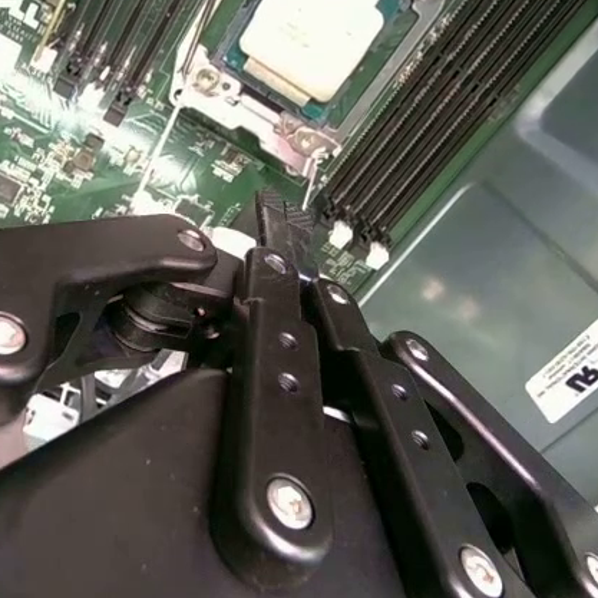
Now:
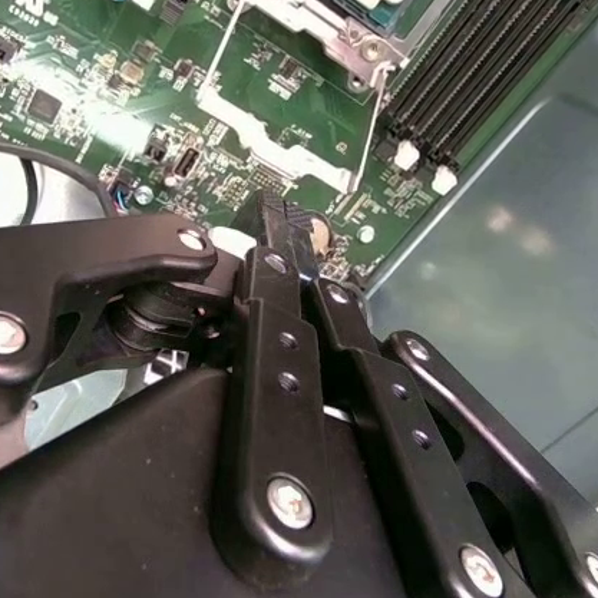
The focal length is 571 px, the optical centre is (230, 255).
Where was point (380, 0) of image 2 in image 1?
[310, 99]
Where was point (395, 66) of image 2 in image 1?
[328, 154]
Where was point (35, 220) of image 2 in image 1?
hidden
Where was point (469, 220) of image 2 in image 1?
[404, 289]
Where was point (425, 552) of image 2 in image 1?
on the gripper
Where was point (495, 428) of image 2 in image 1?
on the gripper
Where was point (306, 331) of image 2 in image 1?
on the gripper
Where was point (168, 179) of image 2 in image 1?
hidden
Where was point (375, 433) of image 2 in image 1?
on the gripper
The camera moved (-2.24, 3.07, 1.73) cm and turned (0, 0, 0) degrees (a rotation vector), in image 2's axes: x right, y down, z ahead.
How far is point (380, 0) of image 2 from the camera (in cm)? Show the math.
Same point in image 1: (310, 99)
Lens distortion: small
With the camera's turn undone = (310, 99) rotated by (0, 0, 0) degrees = (310, 99)
Shift in y = 99 - 0 = 99 px
Pixels from centre = 99 - 255 = -156 px
Depth = (focal length · move down - pixels from centre · move ahead) / shift = (571 · 3.07 - (-156) · 1.73) / 99 = (1752.97 - (-269.88)) / 99 = 2022.85 / 99 = 20.4 cm
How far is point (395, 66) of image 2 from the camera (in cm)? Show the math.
Same point in image 1: (328, 154)
Lens distortion: small
With the camera's turn undone = (328, 154) rotated by (0, 0, 0) degrees = (328, 154)
Shift in y = 154 - 66 = 88 px
Pixels from centre = 154 - 255 = -101 px
Depth = (focal length · move down - pixels from centre · move ahead) / shift = (571 · 3.07 - (-101) · 1.73) / 88 = (1752.97 - (-174.73)) / 88 = 1927.7 / 88 = 21.9 cm
